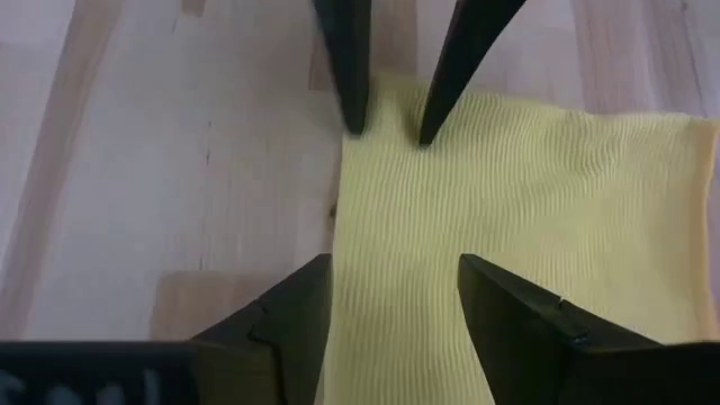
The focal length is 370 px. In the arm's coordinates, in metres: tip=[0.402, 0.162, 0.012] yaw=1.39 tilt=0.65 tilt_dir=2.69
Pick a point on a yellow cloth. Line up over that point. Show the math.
Yellow cloth: at (560, 191)
Where the gripper would land: (373, 272)
Offset right in the image ≈ 0.084 m
Offset up in the image ≈ 0.036 m
Image right, in the arm's axes = (cos(yaw), sin(yaw)) = (cos(1.39), sin(1.39)) = (0.180, 0.984)
Image up, in the arm's axes = (-sin(yaw), cos(yaw)) = (-0.984, 0.180)
Move = offset right * image right + offset up * image up = 0.084 * (0.180, 0.984) + 0.036 * (-0.984, 0.180) = (-0.020, 0.089) m
Goal = tip + move = (0.402, 0.162) + (-0.020, 0.089) = (0.382, 0.251) m
Distance to move = sqrt((-0.020)^2 + 0.089^2) = 0.091 m
Lined up before the move (within 0.02 m)? 0.091 >= 0.02, so no
